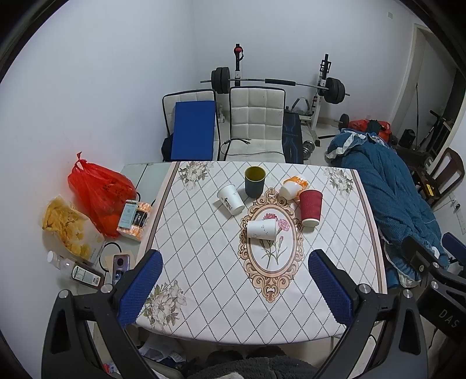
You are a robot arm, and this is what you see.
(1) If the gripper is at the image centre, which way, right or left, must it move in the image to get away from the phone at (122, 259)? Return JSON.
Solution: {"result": "right"}
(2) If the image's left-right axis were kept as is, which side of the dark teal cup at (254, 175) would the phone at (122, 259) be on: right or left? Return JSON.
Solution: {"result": "left"}
